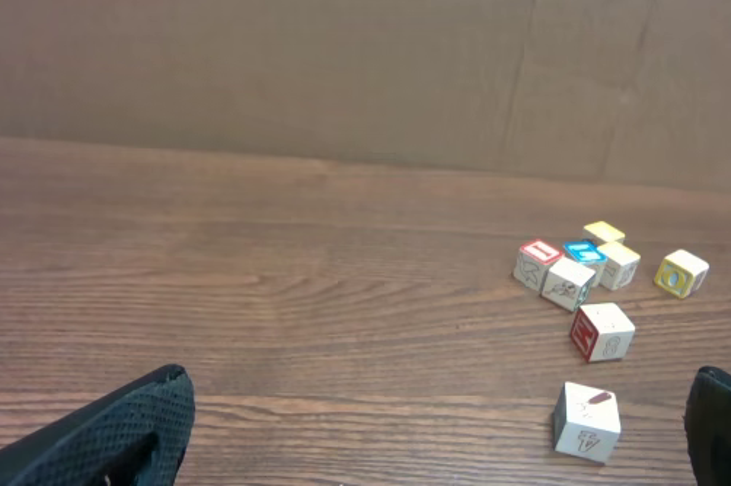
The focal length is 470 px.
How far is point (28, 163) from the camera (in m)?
0.505
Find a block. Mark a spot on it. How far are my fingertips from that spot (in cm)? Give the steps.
Where the fingertips would meet: at (428, 392), depth ~ 9.5 cm
Block: at (587, 427), depth ~ 26.3 cm
Ahead = object depth - fingertip depth = 26.3 - 9.5 = 16.8 cm
Right of the fingertips ~ 8.7 cm
Down from the fingertips ~ 7.9 cm
Straight-line distance = sqrt(ahead**2 + right**2 + down**2) = sqrt(16.8**2 + 8.7**2 + 7.9**2) = 20.5 cm
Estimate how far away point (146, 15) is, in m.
0.518
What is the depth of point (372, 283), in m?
0.395
